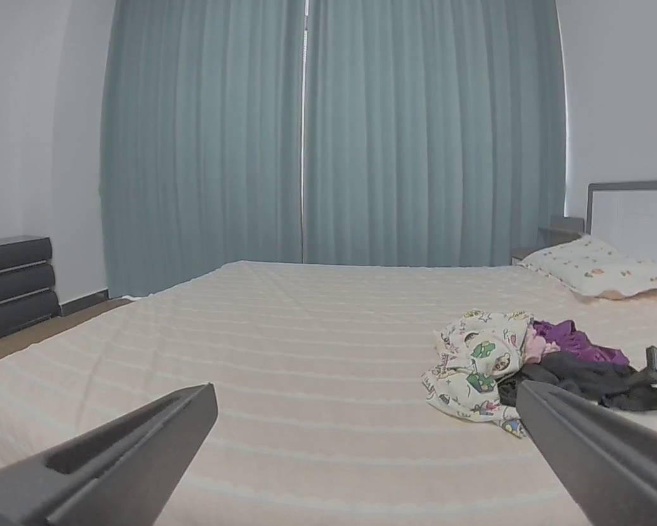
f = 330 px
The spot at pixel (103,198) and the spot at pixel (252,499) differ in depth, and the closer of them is the spot at pixel (252,499).
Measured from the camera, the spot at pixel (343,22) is 5.8 ft away.
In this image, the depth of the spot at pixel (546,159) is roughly 5.7 ft.
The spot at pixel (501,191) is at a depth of 6.0 ft.
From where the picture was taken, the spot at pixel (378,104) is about 6.0 ft away.
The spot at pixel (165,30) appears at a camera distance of 6.4 ft.
